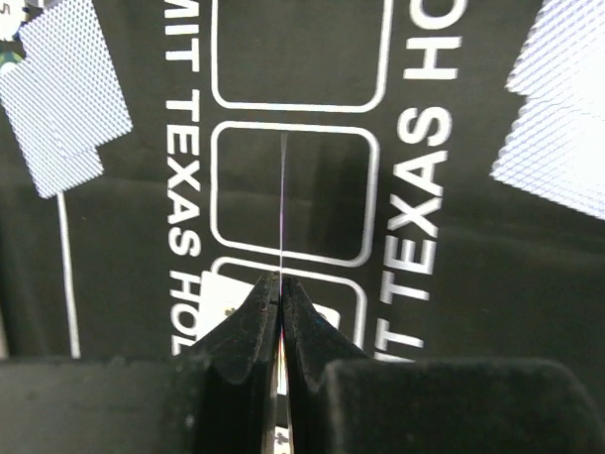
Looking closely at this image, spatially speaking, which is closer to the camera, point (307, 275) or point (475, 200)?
point (475, 200)

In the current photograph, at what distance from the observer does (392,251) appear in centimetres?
21.8

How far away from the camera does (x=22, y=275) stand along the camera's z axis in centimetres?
32.5

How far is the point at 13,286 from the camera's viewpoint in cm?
33.0

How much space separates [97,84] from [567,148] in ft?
0.849

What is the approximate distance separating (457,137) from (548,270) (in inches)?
2.84

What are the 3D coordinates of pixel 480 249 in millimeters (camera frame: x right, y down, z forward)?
(83, 11, 203)

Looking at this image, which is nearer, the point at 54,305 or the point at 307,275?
the point at 307,275

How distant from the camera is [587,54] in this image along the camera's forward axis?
6.84 inches

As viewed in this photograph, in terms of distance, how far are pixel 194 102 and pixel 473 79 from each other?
0.146m

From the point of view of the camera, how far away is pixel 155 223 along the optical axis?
26.8 cm

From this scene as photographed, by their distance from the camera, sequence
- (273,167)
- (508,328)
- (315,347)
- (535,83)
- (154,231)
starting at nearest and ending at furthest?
(315,347)
(535,83)
(508,328)
(273,167)
(154,231)

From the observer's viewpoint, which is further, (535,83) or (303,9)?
(303,9)

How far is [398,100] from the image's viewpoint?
0.202 meters

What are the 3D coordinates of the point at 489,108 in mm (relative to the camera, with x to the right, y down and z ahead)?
(82, -52, 190)

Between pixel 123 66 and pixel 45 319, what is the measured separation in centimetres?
20.7

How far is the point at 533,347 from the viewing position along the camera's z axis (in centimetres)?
20.4

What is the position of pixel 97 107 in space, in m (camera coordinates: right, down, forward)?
(-0.130, -0.076, 0.266)

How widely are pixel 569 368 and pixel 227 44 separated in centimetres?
23.2

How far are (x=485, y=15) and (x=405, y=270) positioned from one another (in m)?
0.119

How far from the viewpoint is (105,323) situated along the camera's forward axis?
30.3 centimetres

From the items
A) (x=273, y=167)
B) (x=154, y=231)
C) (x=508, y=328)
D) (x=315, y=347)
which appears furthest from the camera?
(x=154, y=231)

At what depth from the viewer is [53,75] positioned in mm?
272
